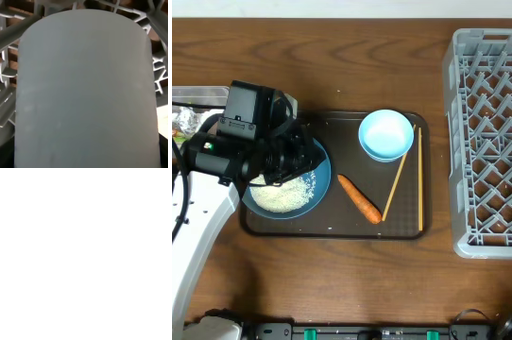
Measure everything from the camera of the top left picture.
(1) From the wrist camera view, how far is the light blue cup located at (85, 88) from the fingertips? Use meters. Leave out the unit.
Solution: 0.049
